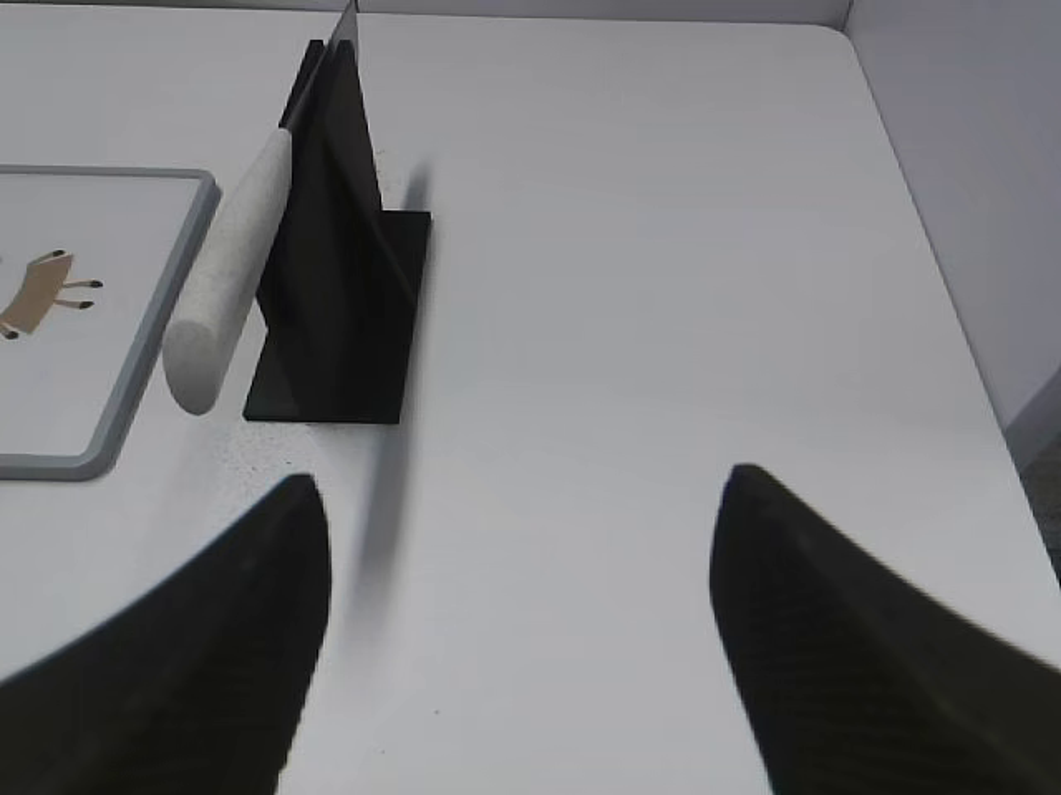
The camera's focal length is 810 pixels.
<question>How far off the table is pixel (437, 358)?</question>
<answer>0.0 centimetres</answer>
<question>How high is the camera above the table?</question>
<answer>34.6 centimetres</answer>
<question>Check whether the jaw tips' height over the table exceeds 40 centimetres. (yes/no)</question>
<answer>no</answer>
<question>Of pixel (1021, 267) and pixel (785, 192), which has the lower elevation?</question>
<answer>pixel (785, 192)</answer>
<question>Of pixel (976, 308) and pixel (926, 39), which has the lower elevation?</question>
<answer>pixel (976, 308)</answer>
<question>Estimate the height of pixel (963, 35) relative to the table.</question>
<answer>9.4 centimetres</answer>
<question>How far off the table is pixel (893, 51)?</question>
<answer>3.5 centimetres</answer>
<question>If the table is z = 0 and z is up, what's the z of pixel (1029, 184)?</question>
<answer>8.6 centimetres</answer>
